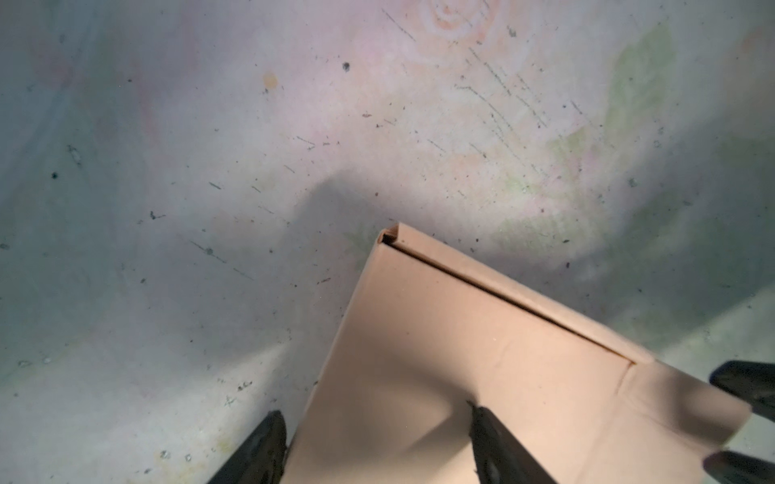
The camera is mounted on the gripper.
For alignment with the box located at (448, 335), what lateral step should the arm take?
2.2 centimetres to the right

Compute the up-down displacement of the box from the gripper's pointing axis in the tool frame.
2.8 centimetres up

